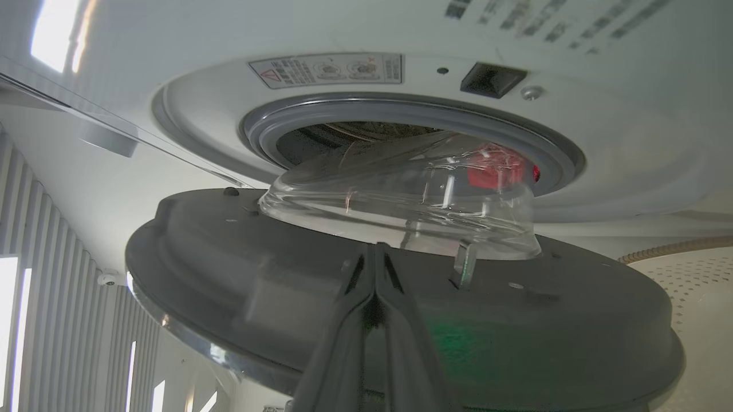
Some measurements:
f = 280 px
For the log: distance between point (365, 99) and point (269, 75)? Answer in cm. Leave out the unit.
5.4
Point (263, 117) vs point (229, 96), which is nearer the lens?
point (229, 96)
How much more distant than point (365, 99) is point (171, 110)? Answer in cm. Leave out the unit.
5.6
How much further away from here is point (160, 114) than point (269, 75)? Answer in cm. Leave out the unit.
5.8
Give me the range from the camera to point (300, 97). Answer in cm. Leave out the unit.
17.7
